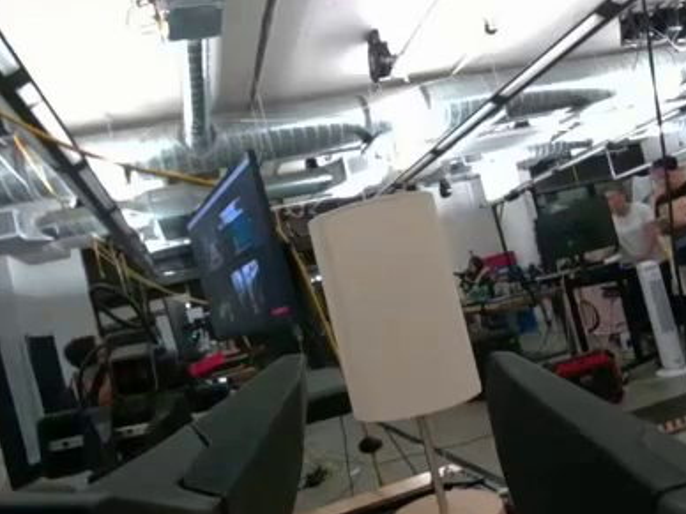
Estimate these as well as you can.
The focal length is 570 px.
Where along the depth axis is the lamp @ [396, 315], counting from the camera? About 0.63 metres.
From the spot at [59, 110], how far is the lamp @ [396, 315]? About 4.32 metres.
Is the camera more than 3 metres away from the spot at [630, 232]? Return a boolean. True
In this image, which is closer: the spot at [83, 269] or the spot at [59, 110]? The spot at [59, 110].
